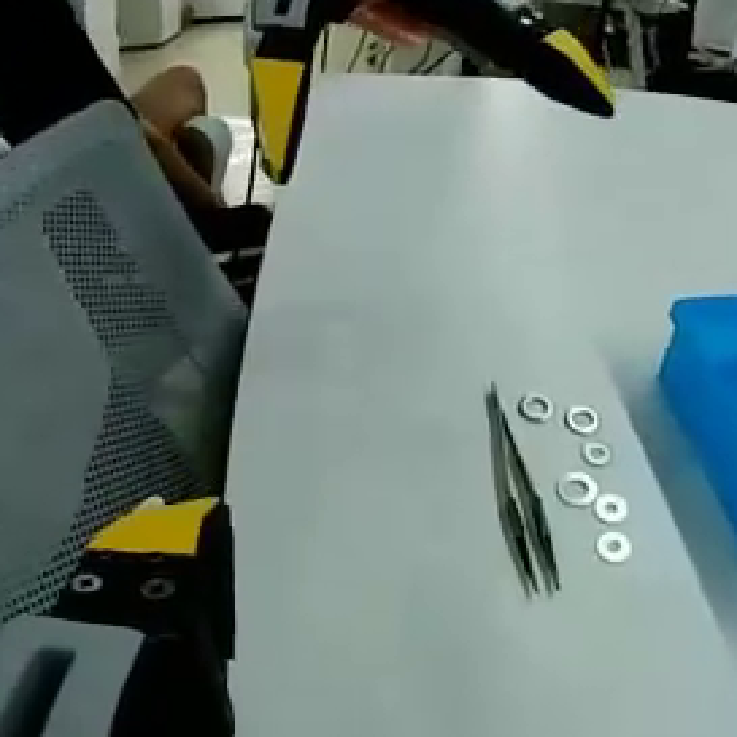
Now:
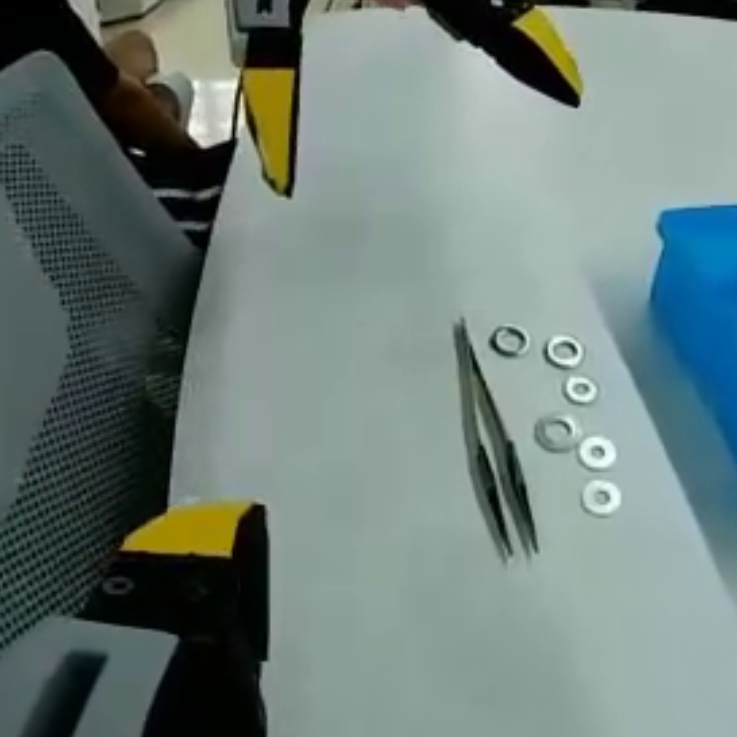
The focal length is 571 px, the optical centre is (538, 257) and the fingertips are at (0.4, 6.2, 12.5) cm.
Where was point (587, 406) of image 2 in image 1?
[602, 468]
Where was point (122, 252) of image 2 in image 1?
[172, 300]
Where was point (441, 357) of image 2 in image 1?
[474, 420]
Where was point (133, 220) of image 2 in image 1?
[184, 269]
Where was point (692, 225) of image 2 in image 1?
[701, 313]
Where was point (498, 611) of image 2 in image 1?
[513, 647]
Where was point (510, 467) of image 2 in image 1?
[535, 518]
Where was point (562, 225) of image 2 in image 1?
[581, 304]
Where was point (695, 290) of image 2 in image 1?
[701, 370]
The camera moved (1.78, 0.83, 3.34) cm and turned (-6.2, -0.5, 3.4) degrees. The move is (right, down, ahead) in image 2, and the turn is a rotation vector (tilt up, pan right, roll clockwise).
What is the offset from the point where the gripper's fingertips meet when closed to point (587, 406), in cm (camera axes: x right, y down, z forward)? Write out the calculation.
In image 1: (602, 468)
Lens distortion: too large to triangulate
Depth by eye ≈ 24.8 cm
Right of the camera = (x − centre x) × depth / focal length = (587 − 538) × 24.8 / 571 = 2.1 cm
Down from the camera = (y − centre y) × depth / focal length = (406 − 257) × 24.8 / 571 = 6.5 cm
From the fingertips = (right, down, depth) − fingertips = (2.1, 6.5, 24.8) − (0.4, 6.2, 12.5) = (1.7, 0.3, 12.3) cm
Between the fingers? no
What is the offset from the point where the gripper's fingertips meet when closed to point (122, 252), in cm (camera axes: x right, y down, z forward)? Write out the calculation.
In image 1: (172, 300)
Lens distortion: too large to triangulate
Depth by eye ≈ 24.8 cm
Right of the camera ≈ -22.3 cm
Down from the camera ≈ -0.3 cm
From the fingertips = (right, down, depth) − fingertips = (-22.3, -0.3, 24.8) − (0.4, 6.2, 12.5) = (-22.7, -6.5, 12.3) cm
Between the fingers? no
